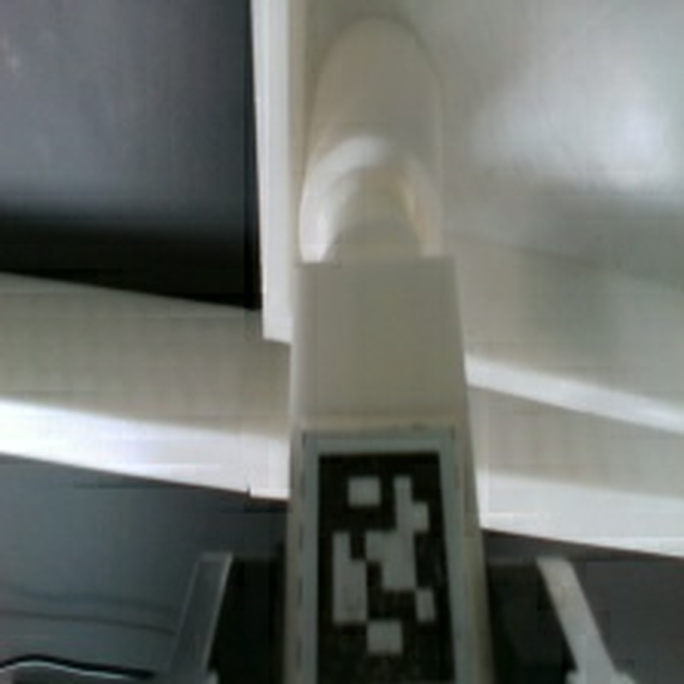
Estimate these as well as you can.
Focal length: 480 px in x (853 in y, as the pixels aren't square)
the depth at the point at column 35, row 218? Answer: 16.3 centimeters.
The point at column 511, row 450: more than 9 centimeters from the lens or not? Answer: Yes.
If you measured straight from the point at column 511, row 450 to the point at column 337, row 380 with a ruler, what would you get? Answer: 9.6 centimeters.
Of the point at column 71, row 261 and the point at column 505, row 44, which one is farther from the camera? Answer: The point at column 71, row 261.
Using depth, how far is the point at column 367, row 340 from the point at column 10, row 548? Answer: 30.4 centimeters.
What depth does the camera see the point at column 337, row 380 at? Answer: 7.6 centimeters.
